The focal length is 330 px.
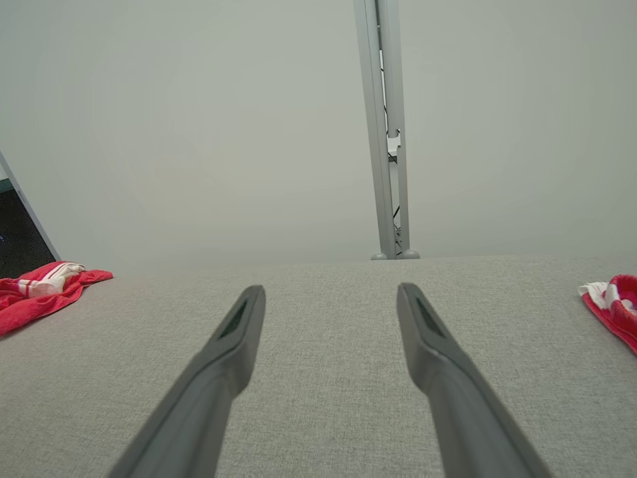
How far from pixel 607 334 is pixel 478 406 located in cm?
28.1

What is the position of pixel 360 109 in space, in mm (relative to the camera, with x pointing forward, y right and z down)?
(637, 81, -251)

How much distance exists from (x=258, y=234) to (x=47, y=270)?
40.8cm

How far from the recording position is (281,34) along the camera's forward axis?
610 mm

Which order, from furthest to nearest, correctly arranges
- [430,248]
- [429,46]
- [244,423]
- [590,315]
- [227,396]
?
[430,248] > [429,46] > [590,315] > [244,423] > [227,396]

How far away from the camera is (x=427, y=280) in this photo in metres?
0.38

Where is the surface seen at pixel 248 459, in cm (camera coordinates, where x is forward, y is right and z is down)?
(21.3, -4.6, 14.4)

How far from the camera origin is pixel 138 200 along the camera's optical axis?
2.777 feet

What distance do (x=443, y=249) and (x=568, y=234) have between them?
243 mm

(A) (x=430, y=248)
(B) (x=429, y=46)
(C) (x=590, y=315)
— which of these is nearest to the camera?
(C) (x=590, y=315)

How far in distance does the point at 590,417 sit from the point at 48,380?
464 mm

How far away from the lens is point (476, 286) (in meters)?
0.35

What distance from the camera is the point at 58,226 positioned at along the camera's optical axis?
95.0cm

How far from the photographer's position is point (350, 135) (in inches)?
25.99

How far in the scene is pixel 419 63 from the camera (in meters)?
0.58

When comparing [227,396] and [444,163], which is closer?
[227,396]

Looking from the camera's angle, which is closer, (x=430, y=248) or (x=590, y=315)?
(x=590, y=315)

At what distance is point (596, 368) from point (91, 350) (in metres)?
0.47

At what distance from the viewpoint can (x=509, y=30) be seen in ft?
1.74

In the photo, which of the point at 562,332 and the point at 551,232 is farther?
the point at 551,232

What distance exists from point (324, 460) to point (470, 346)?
14.6 cm

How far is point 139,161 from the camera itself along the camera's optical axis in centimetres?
79.4

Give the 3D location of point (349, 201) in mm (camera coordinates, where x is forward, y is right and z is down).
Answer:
(720, 67, -82)
